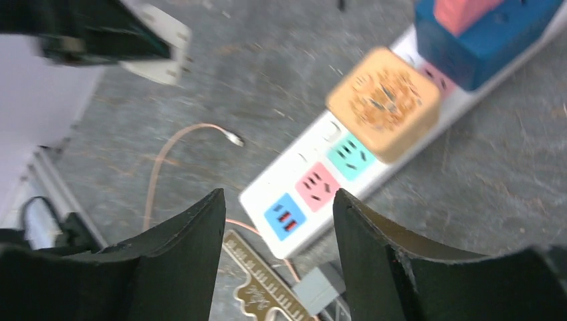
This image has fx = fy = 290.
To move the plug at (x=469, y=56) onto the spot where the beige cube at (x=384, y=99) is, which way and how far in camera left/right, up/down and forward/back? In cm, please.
left 4.7, down 2.4, forward 1.3

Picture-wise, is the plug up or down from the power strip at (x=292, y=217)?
up

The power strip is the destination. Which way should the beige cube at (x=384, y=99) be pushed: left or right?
left

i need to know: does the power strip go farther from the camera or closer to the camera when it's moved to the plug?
closer

